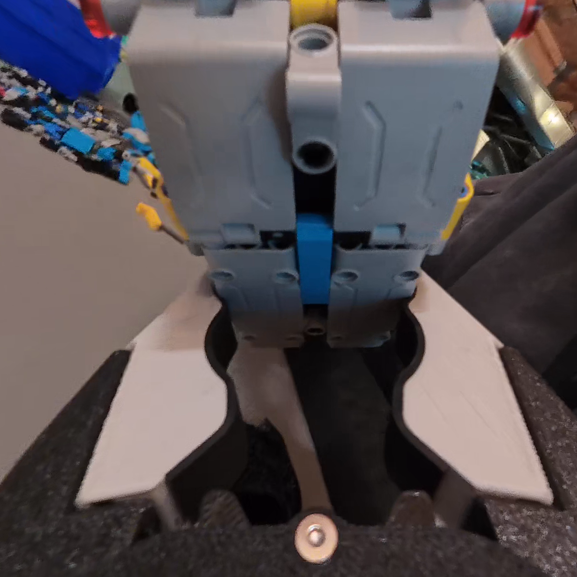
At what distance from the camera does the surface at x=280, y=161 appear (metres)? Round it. 0.07 m
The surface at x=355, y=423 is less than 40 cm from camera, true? yes
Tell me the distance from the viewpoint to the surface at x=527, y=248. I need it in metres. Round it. 0.28 m
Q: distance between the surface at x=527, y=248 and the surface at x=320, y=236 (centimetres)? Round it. 27 cm
